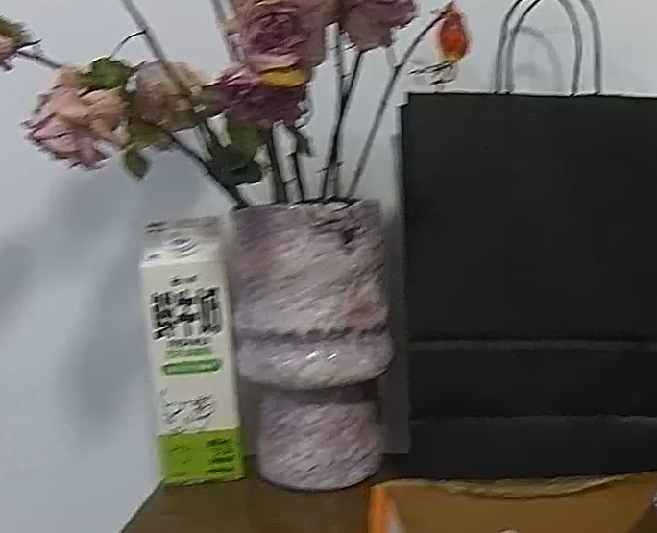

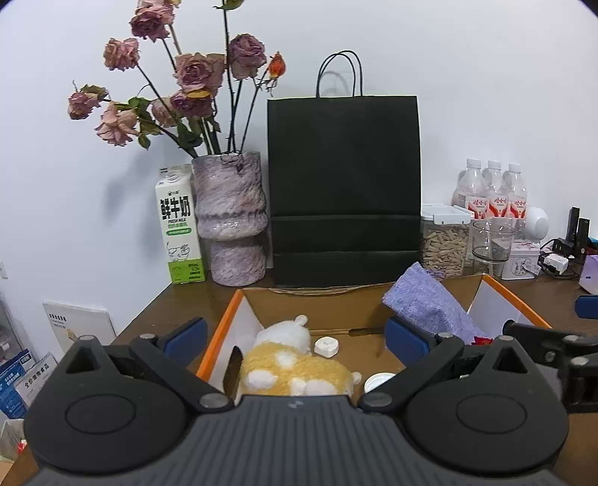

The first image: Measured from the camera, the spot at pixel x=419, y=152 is 56.4 cm away.
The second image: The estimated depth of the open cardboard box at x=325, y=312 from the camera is 34.3 cm.
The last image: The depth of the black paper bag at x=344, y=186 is 44.4 cm.
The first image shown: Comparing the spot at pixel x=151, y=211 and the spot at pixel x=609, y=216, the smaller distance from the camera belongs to the spot at pixel x=609, y=216.
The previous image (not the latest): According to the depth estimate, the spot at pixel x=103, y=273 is 72.0 cm from the camera.
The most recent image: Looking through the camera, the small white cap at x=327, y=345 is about 31.6 cm away.
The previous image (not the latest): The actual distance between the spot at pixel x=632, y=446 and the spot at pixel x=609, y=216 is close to 19.1 cm.
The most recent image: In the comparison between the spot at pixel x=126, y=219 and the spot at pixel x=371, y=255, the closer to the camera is the spot at pixel x=371, y=255.
